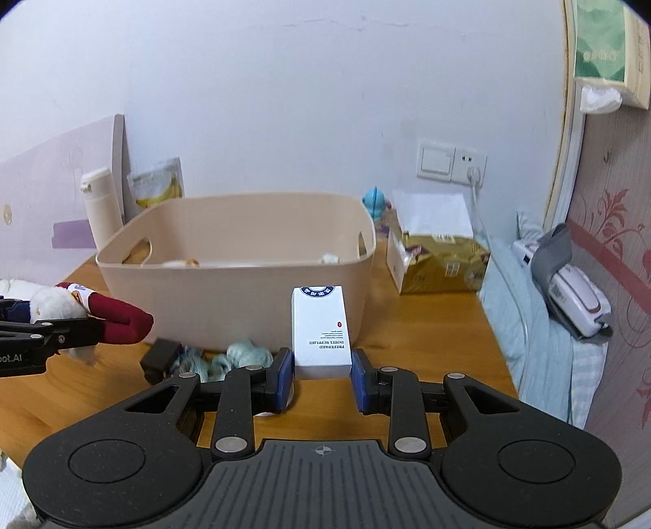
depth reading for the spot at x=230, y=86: 58.0 centimetres
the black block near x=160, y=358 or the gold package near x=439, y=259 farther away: The gold package
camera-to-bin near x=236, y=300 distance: 25.8 centimetres
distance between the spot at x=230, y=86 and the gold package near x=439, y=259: 60.5 centimetres
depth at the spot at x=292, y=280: 24.7 centimetres
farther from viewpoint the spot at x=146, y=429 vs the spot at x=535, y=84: The spot at x=535, y=84
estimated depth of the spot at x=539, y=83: 47.0 centimetres
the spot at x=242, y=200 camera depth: 40.9 centimetres
